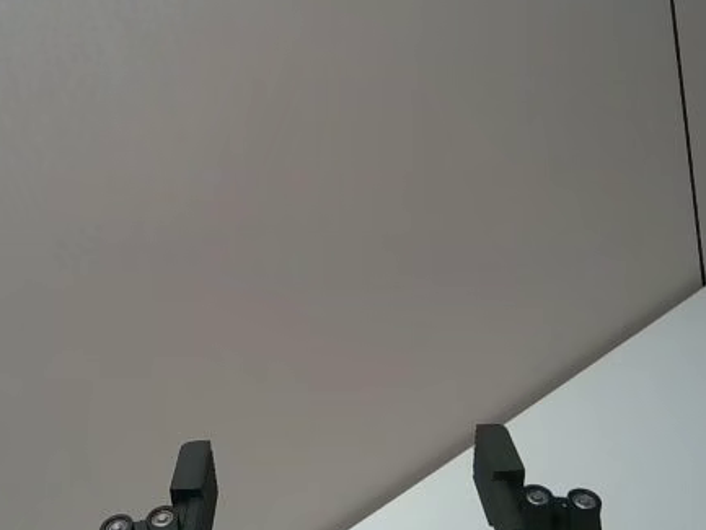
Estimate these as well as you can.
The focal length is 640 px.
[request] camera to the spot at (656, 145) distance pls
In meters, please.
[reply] Around 0.565 m
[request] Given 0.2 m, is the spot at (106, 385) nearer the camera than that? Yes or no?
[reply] No
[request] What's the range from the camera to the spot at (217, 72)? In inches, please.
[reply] Around 12.6 in
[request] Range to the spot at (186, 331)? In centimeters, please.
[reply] Around 34.3 cm
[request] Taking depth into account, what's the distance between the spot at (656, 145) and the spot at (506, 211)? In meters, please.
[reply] Around 0.187 m
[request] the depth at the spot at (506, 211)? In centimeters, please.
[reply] Around 47.1 cm
